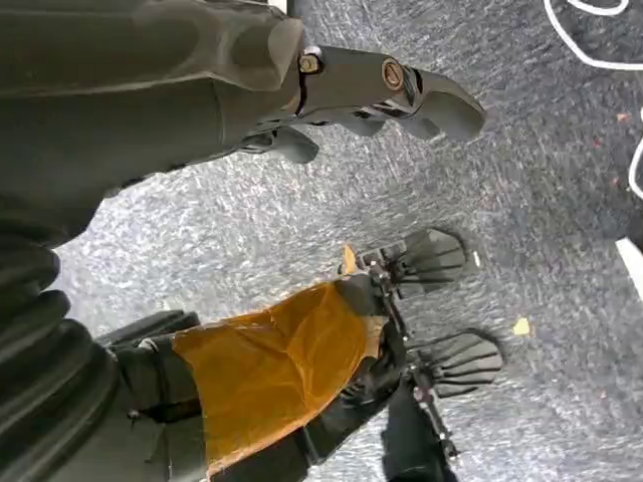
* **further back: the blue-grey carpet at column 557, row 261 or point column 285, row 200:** Point column 285, row 200
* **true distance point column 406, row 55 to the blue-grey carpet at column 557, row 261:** 42 centimetres
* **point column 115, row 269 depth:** 126 centimetres
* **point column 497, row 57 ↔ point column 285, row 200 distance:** 48 centimetres
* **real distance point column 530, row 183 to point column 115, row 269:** 110 centimetres
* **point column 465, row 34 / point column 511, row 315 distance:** 47 centimetres
